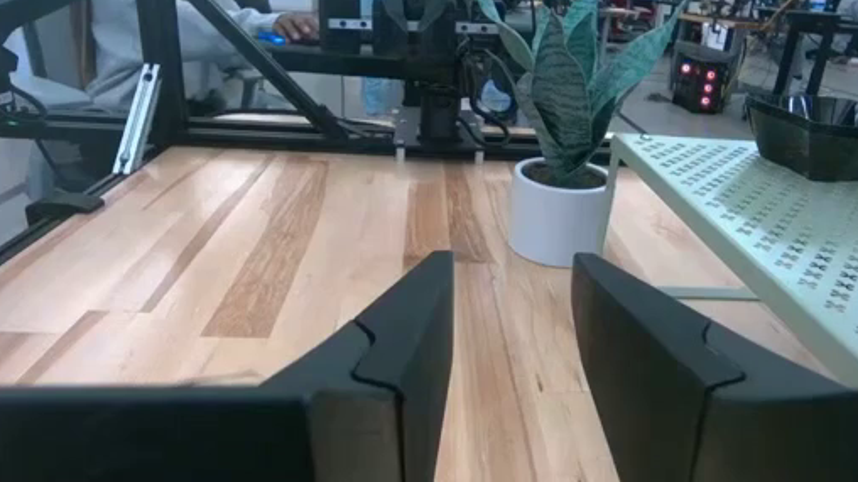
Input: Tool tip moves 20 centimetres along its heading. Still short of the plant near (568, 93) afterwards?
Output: Yep.
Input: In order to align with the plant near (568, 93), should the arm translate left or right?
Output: right
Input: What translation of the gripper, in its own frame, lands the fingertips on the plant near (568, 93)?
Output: 7.3 centimetres to the right; 3.1 centimetres down; 34.0 centimetres forward.
